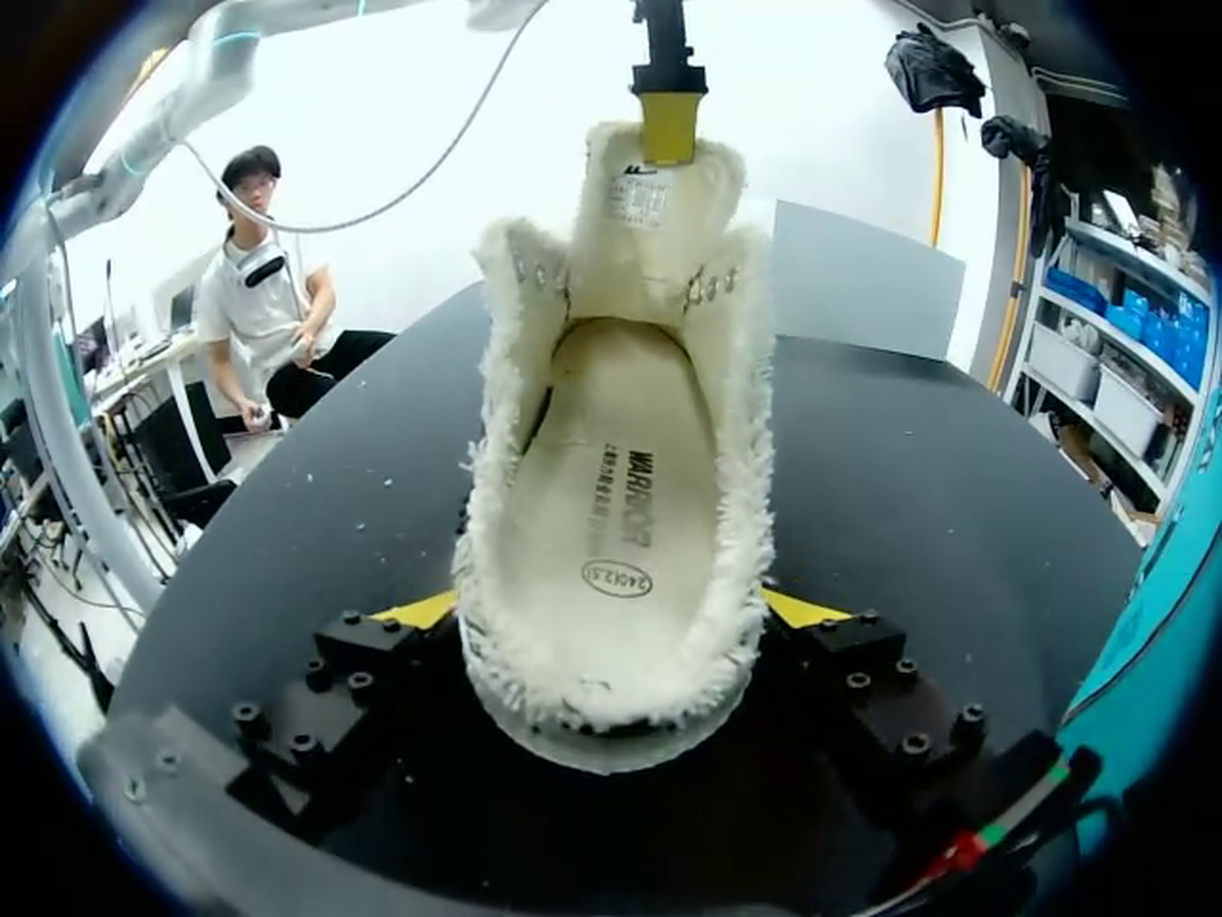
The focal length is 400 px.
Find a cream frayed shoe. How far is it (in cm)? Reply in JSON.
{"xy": [613, 558], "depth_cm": 10.1}
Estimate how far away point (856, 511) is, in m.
0.155
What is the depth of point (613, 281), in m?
0.151
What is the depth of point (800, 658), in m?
0.071
